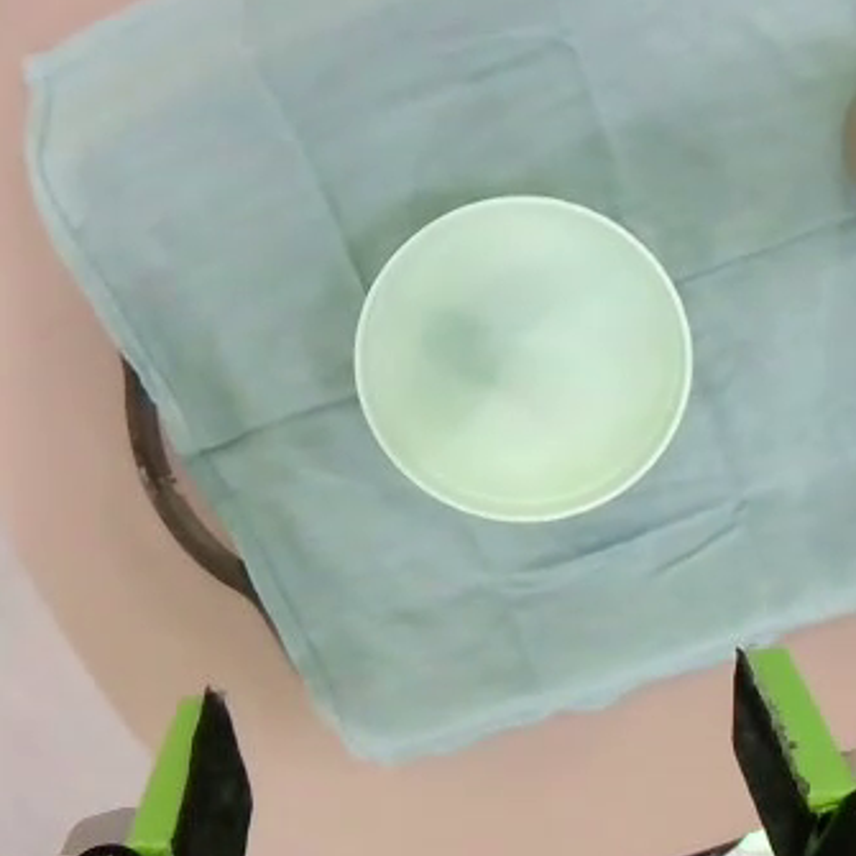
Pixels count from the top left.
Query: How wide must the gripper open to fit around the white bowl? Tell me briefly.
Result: 117 millimetres, roughly.
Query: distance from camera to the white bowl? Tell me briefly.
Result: Close to 356 millimetres.
